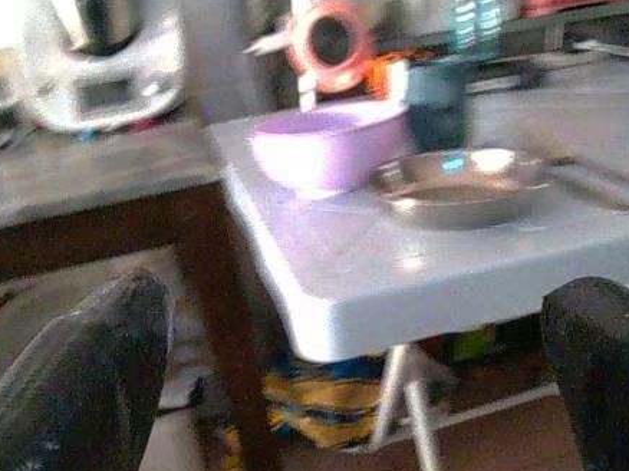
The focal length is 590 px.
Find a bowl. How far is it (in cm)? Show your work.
Location: (322, 151)
Endpoints: (259, 162), (409, 137)
Span in pixels = √((409 − 259)² + (162 − 137)²) = 152 px
Actual span ≈ 13.5 cm
Depth = focal length × actual span / span in pixels = 590 × 13.5 / 152 = 52.4 cm
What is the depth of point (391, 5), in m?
1.010
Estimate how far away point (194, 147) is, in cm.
80.3
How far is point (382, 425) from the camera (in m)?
0.957
